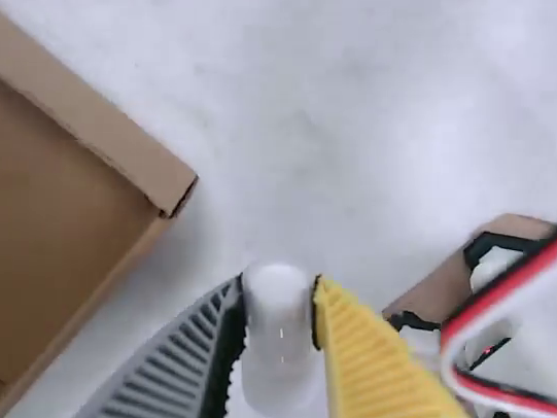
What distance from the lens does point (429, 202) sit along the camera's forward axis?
20.1 centimetres

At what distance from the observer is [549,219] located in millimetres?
203

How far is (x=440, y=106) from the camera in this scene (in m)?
0.189

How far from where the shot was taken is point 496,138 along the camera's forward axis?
19.2 cm

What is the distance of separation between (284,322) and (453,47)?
127 millimetres

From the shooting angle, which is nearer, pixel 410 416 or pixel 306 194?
pixel 410 416

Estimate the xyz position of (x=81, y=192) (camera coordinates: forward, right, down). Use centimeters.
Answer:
(19.9, -8.2, -0.7)

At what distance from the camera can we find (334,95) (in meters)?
0.188

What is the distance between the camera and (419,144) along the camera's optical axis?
0.193 metres

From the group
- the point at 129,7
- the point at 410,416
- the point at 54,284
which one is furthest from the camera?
the point at 54,284

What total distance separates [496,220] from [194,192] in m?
0.133

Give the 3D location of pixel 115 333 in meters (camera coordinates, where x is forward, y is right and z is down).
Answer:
(0.224, -0.078, 0.059)

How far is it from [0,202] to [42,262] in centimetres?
3.0

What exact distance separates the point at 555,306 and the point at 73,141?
218 mm

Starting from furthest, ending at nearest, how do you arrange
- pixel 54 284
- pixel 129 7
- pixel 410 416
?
pixel 54 284 → pixel 129 7 → pixel 410 416

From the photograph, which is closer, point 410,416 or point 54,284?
point 410,416

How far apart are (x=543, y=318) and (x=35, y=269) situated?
8.95 inches

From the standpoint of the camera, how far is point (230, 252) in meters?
0.211

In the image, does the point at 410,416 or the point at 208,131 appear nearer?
the point at 410,416

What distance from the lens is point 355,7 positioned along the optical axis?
0.581ft

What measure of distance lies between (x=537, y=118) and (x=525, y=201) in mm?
35

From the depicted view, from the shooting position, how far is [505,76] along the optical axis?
185mm

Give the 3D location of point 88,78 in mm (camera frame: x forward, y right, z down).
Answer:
(186, -74, -51)
